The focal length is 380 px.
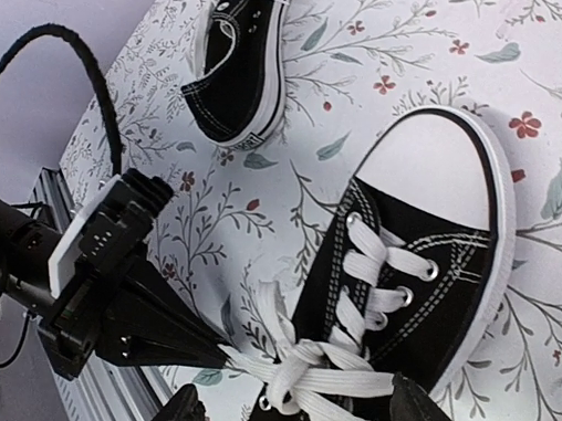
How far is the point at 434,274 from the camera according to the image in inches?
5.77

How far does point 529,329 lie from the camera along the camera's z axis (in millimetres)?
141

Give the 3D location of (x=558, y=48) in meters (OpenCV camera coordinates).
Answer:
(0.157, -0.093, 0.161)

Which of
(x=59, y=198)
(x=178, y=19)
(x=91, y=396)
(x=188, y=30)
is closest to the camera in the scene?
(x=91, y=396)

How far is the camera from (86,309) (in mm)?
184

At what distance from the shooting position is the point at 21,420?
16.82 inches

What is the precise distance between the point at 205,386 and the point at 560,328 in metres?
0.221

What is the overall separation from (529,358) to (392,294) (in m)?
0.075

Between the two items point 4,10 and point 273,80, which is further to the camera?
point 4,10

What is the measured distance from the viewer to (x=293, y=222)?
236 mm

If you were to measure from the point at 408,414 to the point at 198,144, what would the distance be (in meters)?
0.283

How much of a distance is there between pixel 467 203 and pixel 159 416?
13.5 centimetres

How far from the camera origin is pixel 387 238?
0.159 meters

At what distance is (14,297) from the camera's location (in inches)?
7.86

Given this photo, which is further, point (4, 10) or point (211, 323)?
point (4, 10)

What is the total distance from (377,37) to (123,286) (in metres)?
0.233

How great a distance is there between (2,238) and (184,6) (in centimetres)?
38.4

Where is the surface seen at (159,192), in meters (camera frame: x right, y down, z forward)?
(-0.054, -0.008, 0.164)

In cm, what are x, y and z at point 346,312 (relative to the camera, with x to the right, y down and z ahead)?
(2.7, 4.2, 14.9)

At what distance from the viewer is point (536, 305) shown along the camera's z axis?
142mm

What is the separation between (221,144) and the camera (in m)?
0.264

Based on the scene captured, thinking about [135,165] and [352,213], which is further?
[135,165]

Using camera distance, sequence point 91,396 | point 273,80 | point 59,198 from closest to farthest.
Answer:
point 273,80 → point 91,396 → point 59,198
